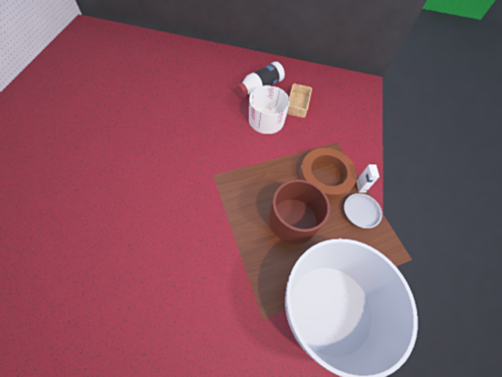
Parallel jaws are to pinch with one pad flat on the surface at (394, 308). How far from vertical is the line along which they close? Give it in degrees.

~80 deg

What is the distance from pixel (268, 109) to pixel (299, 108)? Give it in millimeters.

~75 millimetres

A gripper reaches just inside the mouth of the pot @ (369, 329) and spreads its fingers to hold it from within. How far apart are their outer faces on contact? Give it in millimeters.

~169 millimetres

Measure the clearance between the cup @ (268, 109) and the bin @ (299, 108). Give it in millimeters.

~13 millimetres

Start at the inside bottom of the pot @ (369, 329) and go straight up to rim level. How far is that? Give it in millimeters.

~92 millimetres

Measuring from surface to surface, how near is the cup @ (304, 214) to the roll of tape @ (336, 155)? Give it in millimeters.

~24 millimetres

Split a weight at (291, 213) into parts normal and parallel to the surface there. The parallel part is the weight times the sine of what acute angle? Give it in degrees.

~0 deg

